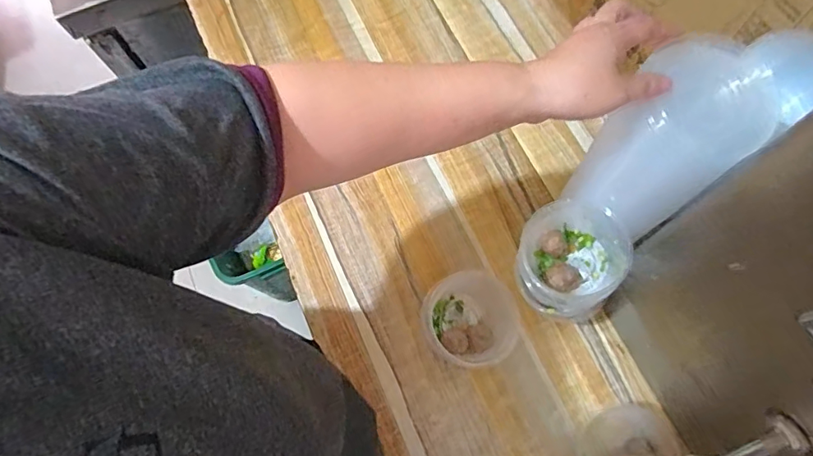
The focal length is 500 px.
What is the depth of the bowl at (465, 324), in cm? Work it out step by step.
Edges: (420, 317), (519, 317)
True size ≈ 12.6 cm
Apparent size = 519 − 420 = 99 px
Distance = focal length × true size / apparent size = 500 × 12.6 / 99 = 63.6 cm
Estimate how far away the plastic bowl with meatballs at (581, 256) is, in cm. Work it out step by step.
Edges: (572, 199), (573, 321)
True size ≈ 14.1 cm
Apparent size = √((573 − 572)² + (321 − 199)²) = 122 px
Distance = focal length × true size / apparent size = 500 × 14.1 / 122 = 57.8 cm
